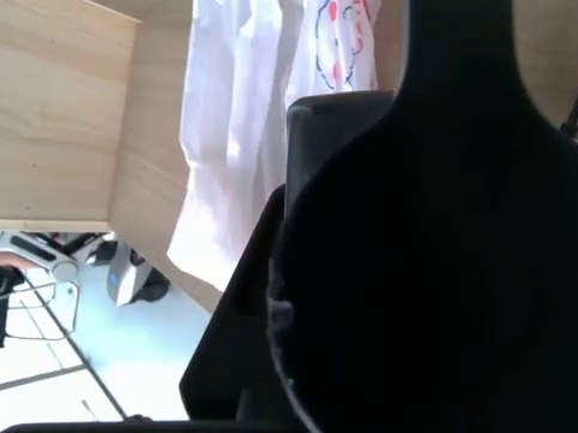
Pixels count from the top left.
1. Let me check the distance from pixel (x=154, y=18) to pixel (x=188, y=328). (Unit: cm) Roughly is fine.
145
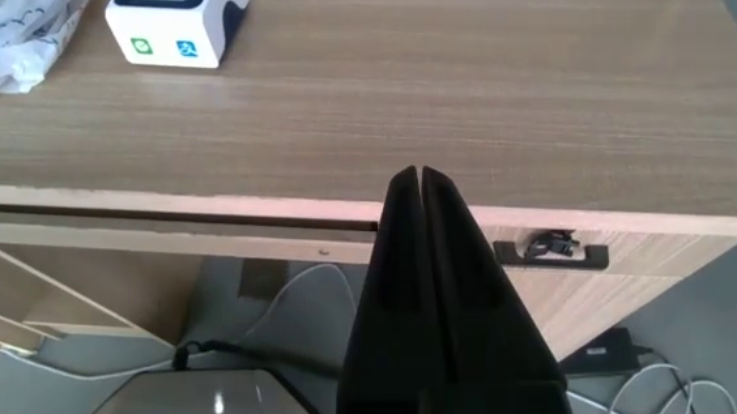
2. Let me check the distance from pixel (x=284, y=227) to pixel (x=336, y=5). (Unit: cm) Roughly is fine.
25
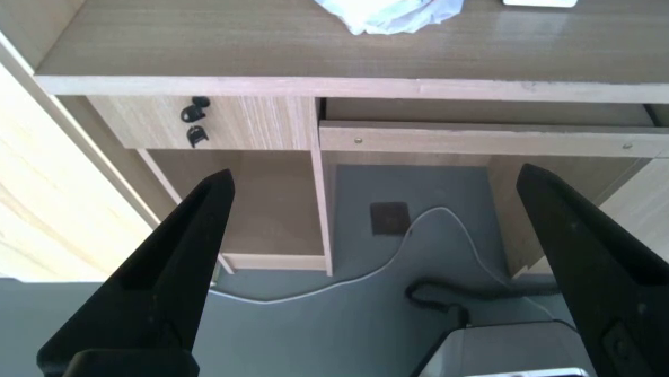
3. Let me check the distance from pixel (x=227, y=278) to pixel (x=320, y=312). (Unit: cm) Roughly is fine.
26
